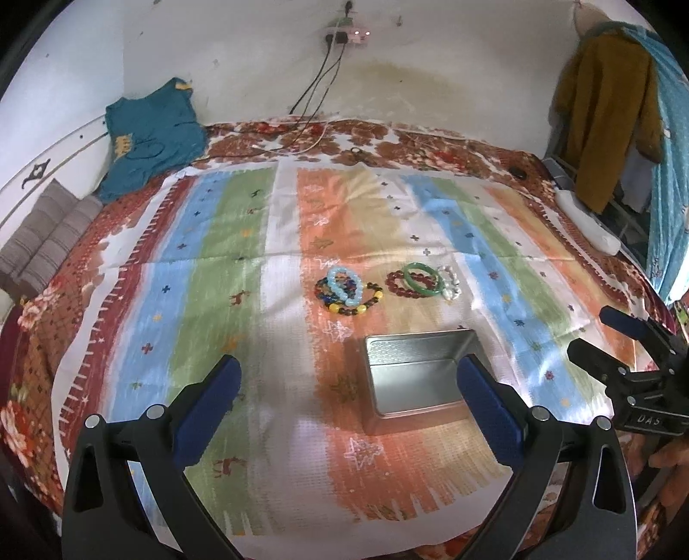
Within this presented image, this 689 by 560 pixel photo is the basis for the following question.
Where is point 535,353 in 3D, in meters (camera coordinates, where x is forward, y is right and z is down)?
(0.350, 0.311, 0.116)

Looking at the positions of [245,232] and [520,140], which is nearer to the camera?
[245,232]

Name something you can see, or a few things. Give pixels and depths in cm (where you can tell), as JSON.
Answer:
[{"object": "light blue bead bracelet", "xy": [343, 286]}, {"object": "white pearl bracelet", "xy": [450, 285]}, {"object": "striped cloth", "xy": [215, 241], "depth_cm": 44.0}, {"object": "red bead bracelet", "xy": [395, 287]}, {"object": "teal garment", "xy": [150, 133], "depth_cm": 61.4}, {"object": "green bangle", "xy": [424, 280]}]

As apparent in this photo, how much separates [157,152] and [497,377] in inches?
40.62

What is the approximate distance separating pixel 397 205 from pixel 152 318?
0.56 m

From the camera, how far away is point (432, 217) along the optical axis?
595 millimetres

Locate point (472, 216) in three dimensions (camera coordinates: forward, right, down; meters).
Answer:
(0.642, 0.332, -0.182)

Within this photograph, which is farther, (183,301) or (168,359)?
(183,301)

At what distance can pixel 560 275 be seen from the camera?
0.53m

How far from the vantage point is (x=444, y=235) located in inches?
21.46

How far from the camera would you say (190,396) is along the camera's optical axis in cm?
7.4

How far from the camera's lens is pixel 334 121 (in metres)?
0.92

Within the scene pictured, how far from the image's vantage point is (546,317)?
414mm

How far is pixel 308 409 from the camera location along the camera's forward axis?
0.26 metres

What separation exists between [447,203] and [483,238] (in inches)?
5.69

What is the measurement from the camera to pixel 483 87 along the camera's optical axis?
831mm

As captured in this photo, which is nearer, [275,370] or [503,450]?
[503,450]

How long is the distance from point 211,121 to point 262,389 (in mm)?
1101
